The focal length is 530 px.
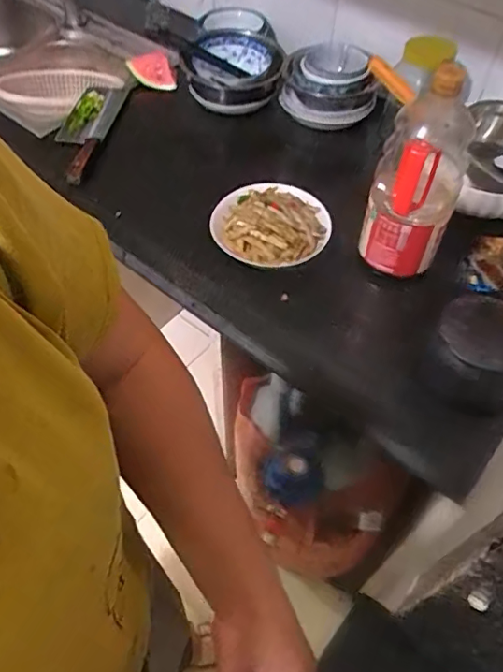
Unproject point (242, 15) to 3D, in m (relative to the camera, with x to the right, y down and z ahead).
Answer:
(-0.020, -0.715, 1.187)

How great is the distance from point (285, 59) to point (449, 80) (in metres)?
0.55

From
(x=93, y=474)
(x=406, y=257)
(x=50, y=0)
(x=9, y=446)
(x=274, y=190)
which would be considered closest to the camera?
(x=9, y=446)

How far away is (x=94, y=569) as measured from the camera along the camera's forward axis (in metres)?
0.26

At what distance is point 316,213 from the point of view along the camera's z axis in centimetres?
83.8

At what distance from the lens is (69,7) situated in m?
1.30

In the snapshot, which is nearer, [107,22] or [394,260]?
[394,260]

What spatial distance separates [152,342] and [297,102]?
789 millimetres

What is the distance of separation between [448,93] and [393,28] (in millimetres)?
409

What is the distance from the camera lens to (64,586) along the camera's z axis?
241mm

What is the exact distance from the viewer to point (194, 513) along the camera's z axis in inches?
15.40

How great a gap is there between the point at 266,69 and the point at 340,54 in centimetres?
15.6

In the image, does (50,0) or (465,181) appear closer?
(465,181)

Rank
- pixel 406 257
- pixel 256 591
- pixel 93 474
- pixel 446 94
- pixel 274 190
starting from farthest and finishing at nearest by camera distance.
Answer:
pixel 274 190 → pixel 406 257 → pixel 446 94 → pixel 256 591 → pixel 93 474

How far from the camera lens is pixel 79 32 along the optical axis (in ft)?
4.38

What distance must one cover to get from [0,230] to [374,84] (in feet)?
3.13

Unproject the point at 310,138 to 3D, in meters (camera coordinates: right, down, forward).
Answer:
(0.118, -0.391, 1.058)

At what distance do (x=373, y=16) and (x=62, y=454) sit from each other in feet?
3.47

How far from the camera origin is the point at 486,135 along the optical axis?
0.85 m

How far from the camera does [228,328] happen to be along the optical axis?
770 millimetres

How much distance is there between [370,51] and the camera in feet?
3.31

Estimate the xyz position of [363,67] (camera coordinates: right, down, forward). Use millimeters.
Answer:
(222, -533, 1059)
